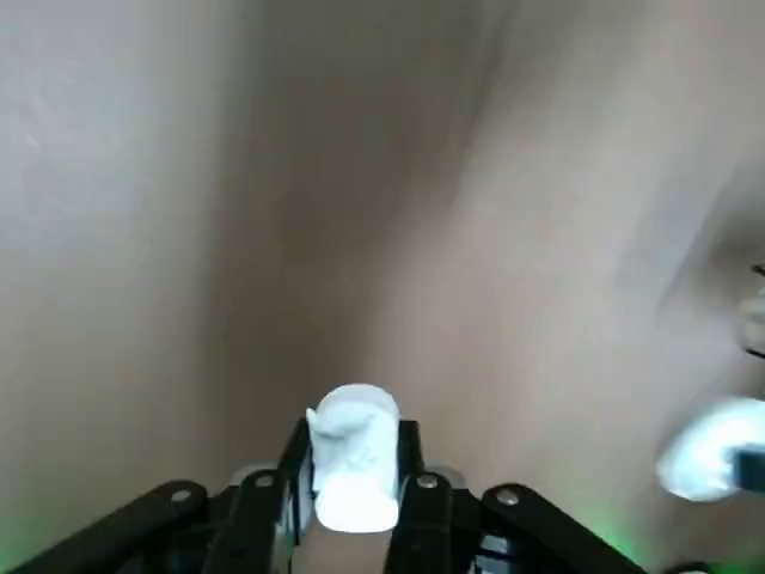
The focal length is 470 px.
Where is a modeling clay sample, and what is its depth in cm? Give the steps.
Pixel: (356, 459)
Endpoints: (353, 384), (353, 532)
Size in the image = 532 - 384 = 148 px
Physical size ≈ 4.5 cm
Depth = focal length * physical size / size in the image = 470 * 4.5 / 148 = 14.3 cm
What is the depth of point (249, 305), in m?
0.364
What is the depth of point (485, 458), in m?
0.495
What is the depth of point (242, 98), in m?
0.300
